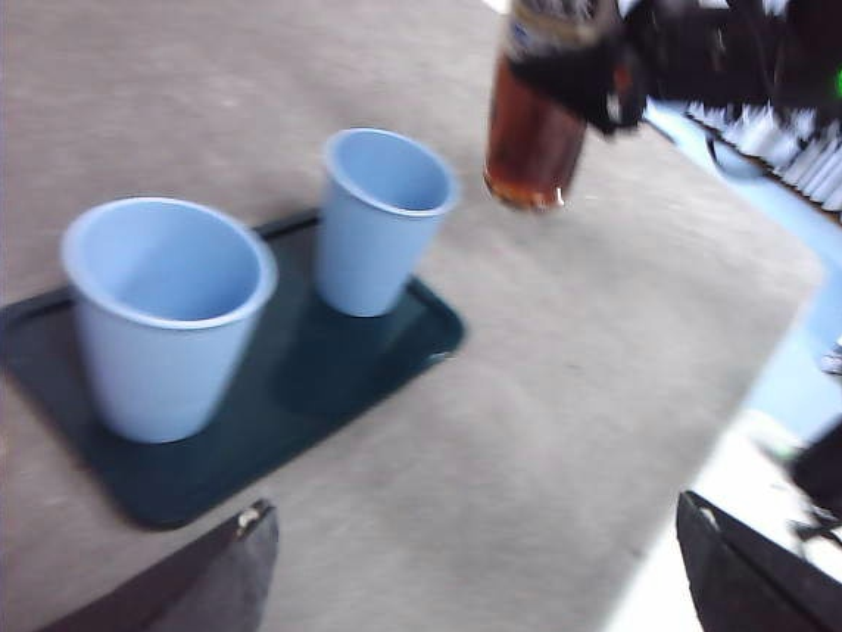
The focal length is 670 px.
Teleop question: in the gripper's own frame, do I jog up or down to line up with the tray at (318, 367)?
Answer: down
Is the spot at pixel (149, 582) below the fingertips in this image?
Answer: yes
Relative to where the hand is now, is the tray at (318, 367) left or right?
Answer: left
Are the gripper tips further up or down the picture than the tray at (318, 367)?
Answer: down
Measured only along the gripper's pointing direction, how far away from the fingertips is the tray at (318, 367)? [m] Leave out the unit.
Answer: 0.299
